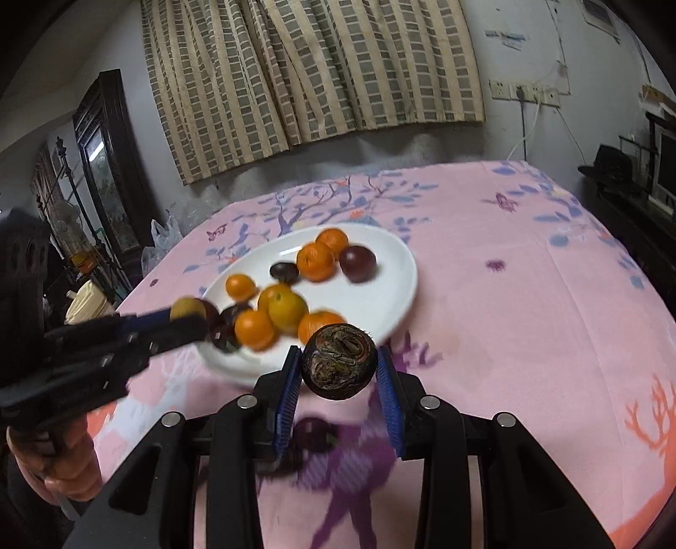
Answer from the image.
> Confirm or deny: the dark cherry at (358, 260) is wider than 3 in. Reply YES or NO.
NO
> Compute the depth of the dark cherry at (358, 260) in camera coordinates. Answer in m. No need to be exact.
0.27 m
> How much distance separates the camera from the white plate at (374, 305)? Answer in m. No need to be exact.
0.26 m
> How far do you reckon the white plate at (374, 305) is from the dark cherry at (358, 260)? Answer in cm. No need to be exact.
5 cm
